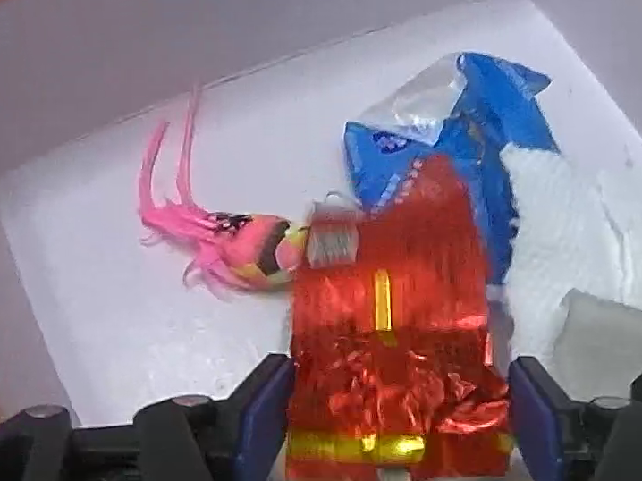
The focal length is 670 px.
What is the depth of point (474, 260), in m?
0.17
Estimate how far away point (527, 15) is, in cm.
39.5
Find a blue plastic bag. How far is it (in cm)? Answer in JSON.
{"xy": [472, 104], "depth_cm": 28.6}
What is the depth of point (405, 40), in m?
0.36
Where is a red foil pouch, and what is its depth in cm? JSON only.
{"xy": [397, 398], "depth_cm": 14.4}
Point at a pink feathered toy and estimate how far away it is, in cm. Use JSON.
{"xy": [253, 253], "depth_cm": 27.0}
